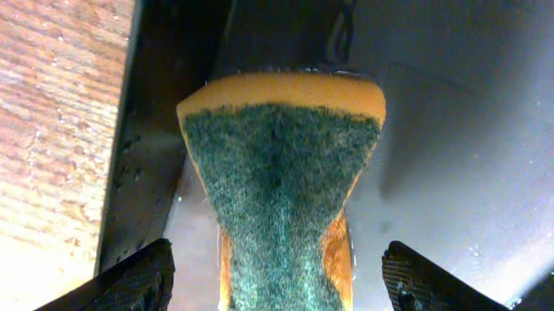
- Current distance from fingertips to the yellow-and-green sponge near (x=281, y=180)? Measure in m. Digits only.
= 0.037
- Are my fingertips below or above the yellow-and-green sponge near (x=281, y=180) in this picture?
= below
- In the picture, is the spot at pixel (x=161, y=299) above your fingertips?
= no
